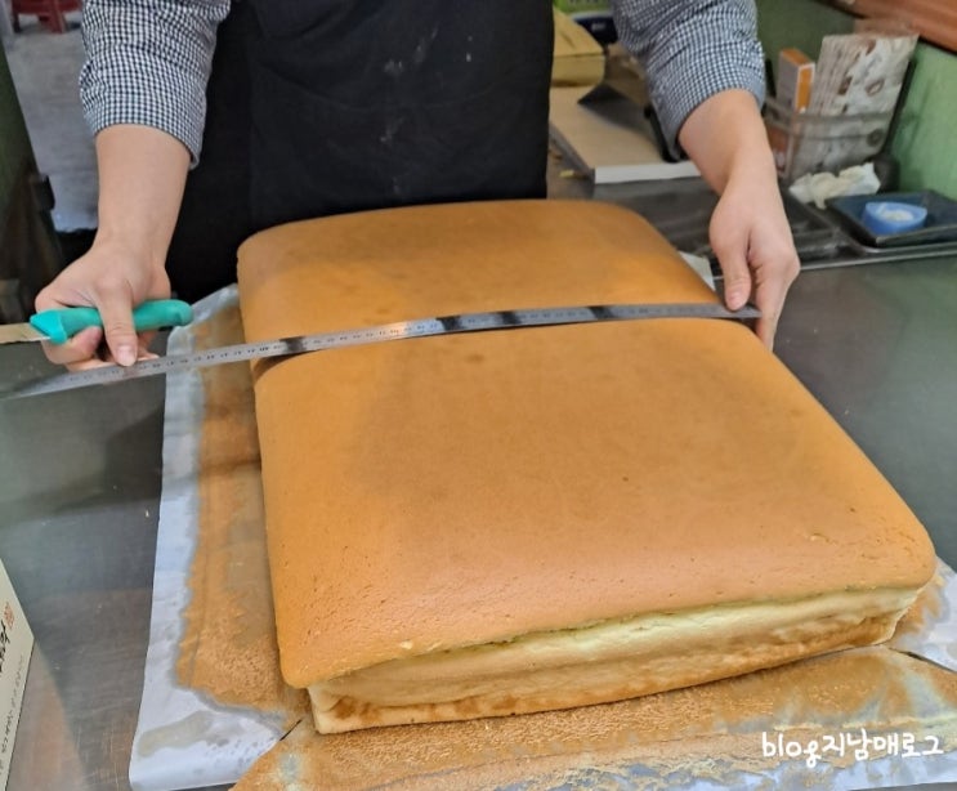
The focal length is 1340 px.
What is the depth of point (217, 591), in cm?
98.2
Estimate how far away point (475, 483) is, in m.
0.92
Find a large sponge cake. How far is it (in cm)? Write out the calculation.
Position in the image: (544, 474)
Edges: (255, 387), (920, 588)
Apparent span = √((920 - 255)² + (588 - 387)²) = 695 px
Actual span ≈ 48.0 cm
Distance from the camera = focal length × actual span / apparent span = 1340 × 48.0 / 695 = 92.5 cm
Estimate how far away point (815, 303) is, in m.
1.38
